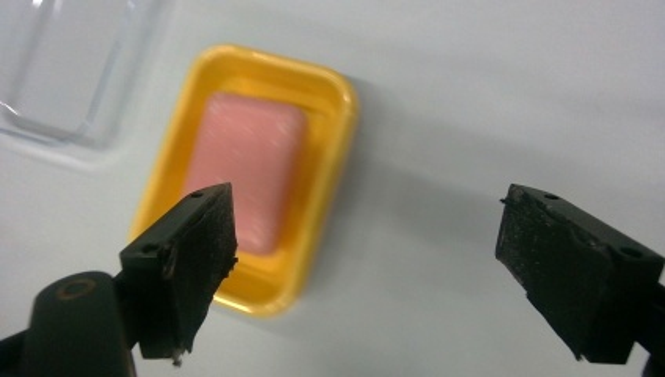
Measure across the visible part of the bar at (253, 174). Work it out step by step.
Physical span ≈ 5.0 cm
Edge pixels: (192, 159), (288, 183)
Apparent span = √((288 - 192)² + (183 - 159)²) = 99 px
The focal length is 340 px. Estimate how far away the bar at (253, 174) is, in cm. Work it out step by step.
Distance from the camera = focal length × physical span / apparent span = 340 × 5.0 / 99 = 17.2 cm
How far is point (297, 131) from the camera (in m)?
0.167
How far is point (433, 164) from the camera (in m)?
0.197
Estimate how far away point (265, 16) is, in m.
0.221
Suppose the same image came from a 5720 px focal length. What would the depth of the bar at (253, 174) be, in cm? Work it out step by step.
Distance from the camera = focal length × physical span / apparent span = 5720 × 5.0 / 99 = 288.9 cm
